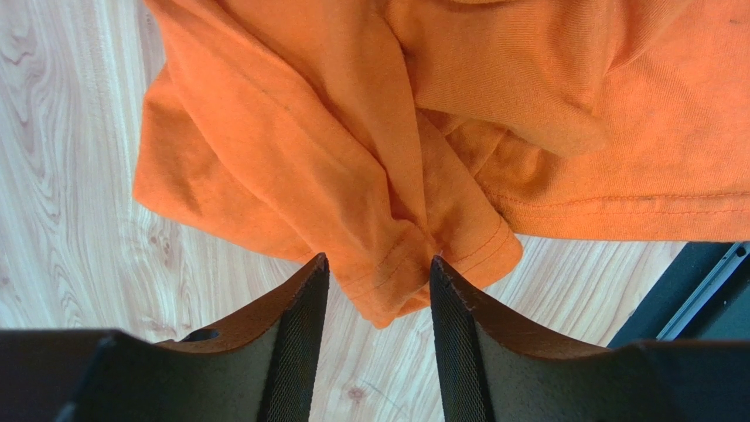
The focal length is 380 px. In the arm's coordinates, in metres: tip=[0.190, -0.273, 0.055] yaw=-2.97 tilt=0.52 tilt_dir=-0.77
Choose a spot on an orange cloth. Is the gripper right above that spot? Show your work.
Orange cloth: at (378, 132)
Where the gripper would land: (382, 257)
Gap right in the picture ≈ -0.005 m
Gap up in the picture ≈ 0.049 m
Picture right, in the arm's axes = (cos(yaw), sin(yaw)) = (cos(-2.97), sin(-2.97)) = (-0.985, -0.171)
Picture up, in the arm's axes = (-sin(yaw), cos(yaw)) = (0.171, -0.985)
Move = gap right * picture right + gap up * picture up = -0.005 * (-0.985, -0.171) + 0.049 * (0.171, -0.985) = (0.013, -0.047) m
New position = tip + move = (0.190, -0.273) + (0.013, -0.047) = (0.203, -0.320) m
Length of the move = sqrt(0.013^2 + (-0.047)^2) = 0.049 m
Lined up (within 0.02 m)? 0.049 >= 0.02, so no
